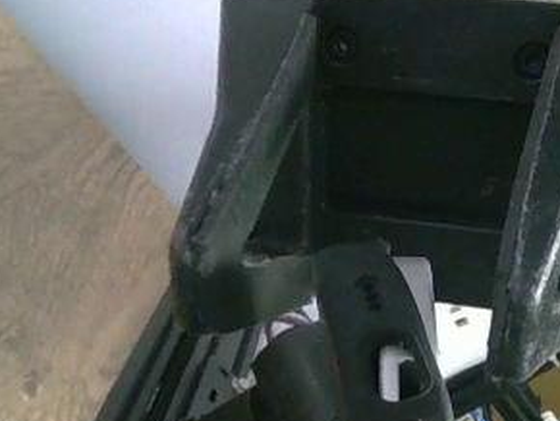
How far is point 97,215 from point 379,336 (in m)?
0.559

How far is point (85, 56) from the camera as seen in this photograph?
760 mm

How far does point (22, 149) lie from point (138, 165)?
0.148 m

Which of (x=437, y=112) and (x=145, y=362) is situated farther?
(x=145, y=362)

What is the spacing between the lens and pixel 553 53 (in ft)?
0.440

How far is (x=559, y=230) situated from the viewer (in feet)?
0.373

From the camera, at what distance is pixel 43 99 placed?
0.671 metres

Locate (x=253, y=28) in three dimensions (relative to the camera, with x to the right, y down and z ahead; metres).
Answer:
(-0.005, -0.035, 0.156)

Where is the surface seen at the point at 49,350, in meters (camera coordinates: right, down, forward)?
(-0.144, 0.089, 0.494)

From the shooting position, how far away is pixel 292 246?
16.9 cm

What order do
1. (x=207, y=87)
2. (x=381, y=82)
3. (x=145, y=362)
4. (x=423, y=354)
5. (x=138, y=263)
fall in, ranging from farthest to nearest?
(x=207, y=87) → (x=138, y=263) → (x=145, y=362) → (x=381, y=82) → (x=423, y=354)

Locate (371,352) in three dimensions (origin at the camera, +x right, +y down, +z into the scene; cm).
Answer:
(1.2, 1.8, 9.4)

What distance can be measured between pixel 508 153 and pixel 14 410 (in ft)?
1.204

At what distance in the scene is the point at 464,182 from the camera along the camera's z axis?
16.4 centimetres

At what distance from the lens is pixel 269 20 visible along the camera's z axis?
0.156m

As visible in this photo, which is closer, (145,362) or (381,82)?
(381,82)

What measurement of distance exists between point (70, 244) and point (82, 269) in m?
0.021

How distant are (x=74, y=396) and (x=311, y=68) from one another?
15.19 inches

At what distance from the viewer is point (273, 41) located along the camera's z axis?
15.0 centimetres

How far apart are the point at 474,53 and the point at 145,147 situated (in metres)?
0.654

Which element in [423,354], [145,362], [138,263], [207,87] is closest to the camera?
[423,354]

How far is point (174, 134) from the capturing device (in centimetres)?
77.7

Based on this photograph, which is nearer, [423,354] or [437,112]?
[423,354]
